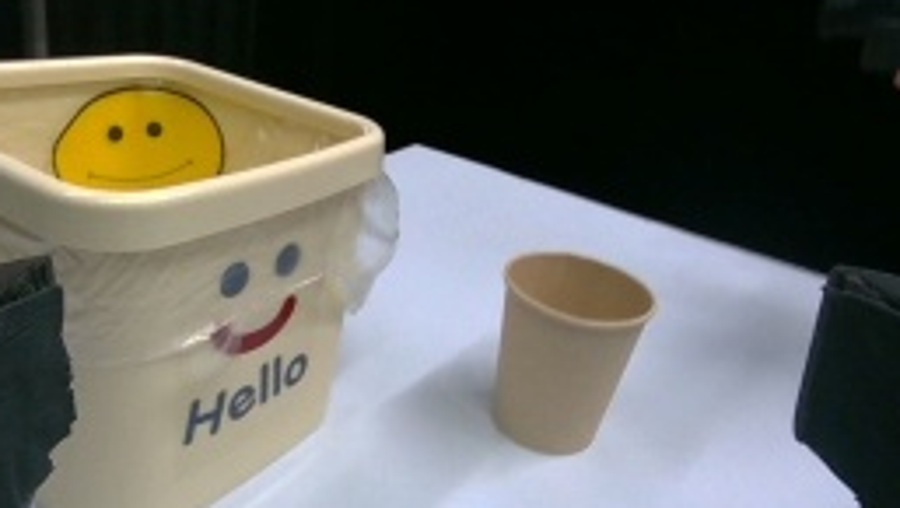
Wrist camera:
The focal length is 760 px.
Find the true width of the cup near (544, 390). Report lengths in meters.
Approx. 0.059 m
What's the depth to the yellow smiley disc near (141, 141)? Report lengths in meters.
Approx. 0.398 m
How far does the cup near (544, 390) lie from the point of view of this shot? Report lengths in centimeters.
Approx. 35.7 cm
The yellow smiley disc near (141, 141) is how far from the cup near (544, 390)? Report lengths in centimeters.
Approx. 23.9 cm
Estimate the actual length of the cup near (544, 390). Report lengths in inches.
Approx. 4.0 in
